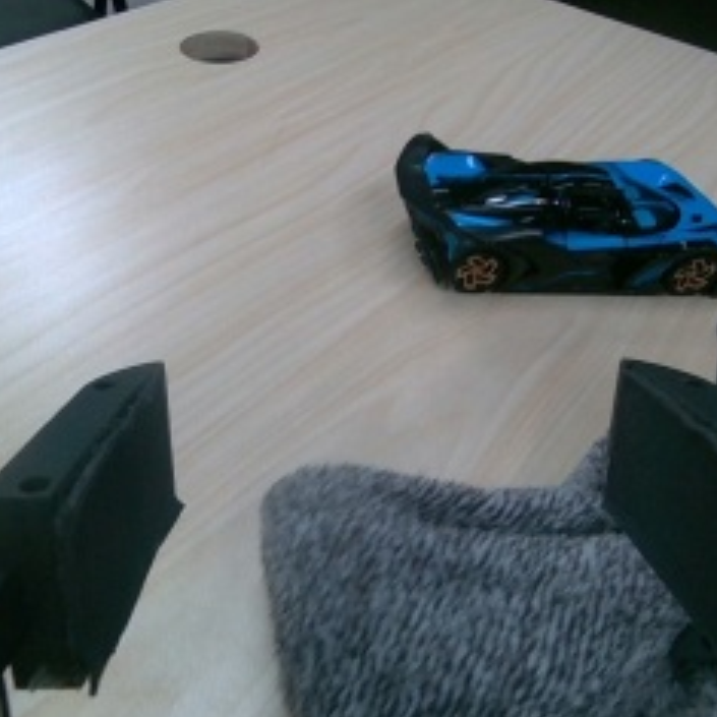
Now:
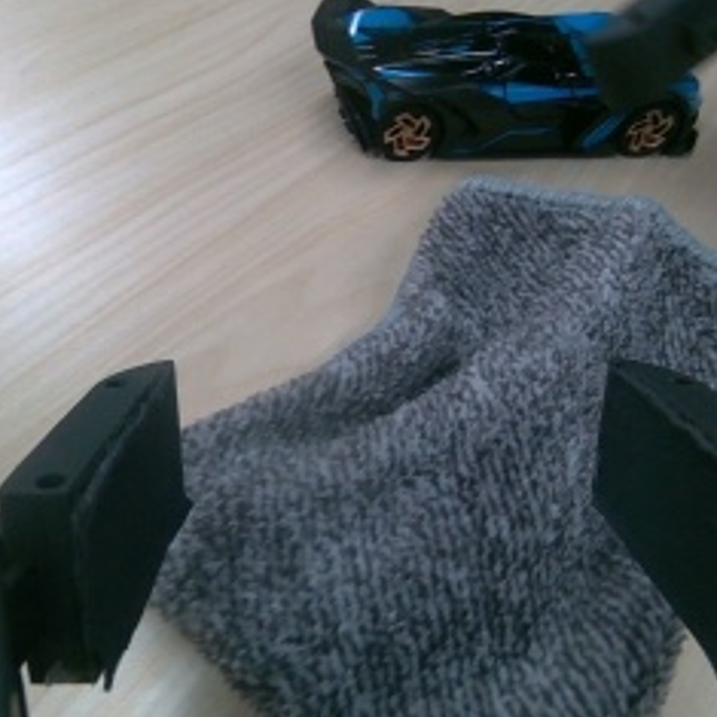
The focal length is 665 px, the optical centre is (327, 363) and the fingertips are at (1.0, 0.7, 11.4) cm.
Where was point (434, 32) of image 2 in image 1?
[503, 181]
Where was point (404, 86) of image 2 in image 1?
[476, 234]
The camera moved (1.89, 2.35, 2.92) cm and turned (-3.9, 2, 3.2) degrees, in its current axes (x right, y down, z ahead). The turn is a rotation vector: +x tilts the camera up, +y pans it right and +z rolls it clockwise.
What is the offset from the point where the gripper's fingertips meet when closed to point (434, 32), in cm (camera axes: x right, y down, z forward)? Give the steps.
Same point in image 1: (503, 181)
Lens distortion: small
With the camera's turn undone = (503, 181) rotated by (3.9, -2, -3.2) degrees = (470, 124)
Shift in y = 124 - 32 = 92 px
Pixels from centre = 124 - 363 = -239 px
Depth = (focal length * move down - pixels from centre * move ahead) / shift = (665 * 2.35 - (-239) * 2.92) / 92 = (1562.75 - (-697.88)) / 92 = 2260.63 / 92 = 24.6 cm
Right of the camera: about 4.0 cm
Down from the camera: about -12.4 cm
Offset = (right, down, depth) - fingertips = (4.0, -12.4, 24.6) - (1.0, 0.7, 11.4) = (3.0, -13.1, 13.2) cm
Would the fingertips close on that exact spot? no
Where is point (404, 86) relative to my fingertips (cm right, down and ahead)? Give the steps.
Same point in image 1: (476, 234)
Lens distortion: small
With the camera's turn undone = (476, 234) rotated by (3.9, -2, -3.2) degrees = (445, 180)
Shift in y = 180 - 86 = 94 px
Pixels from centre = 180 - 363 = -183 px
Depth = (focal length * move down - pixels from centre * move ahead) / shift = (665 * 2.35 - (-183) * 2.92) / 94 = (1562.75 - (-534.36)) / 94 = 2097.11 / 94 = 22.3 cm
Right of the camera = (x - centre x) * depth / focal length = (404 - 327) * 22.3 / 665 = 2.6 cm
Down from the camera = (y - centre y) * depth / focal length = (86 - 363) * 22.3 / 665 = -9.3 cm
Offset = (right, down, depth) - fingertips = (2.6, -9.3, 22.3) - (1.0, 0.7, 11.4) = (1.6, -10.0, 10.9) cm
Would the fingertips close on that exact spot? no
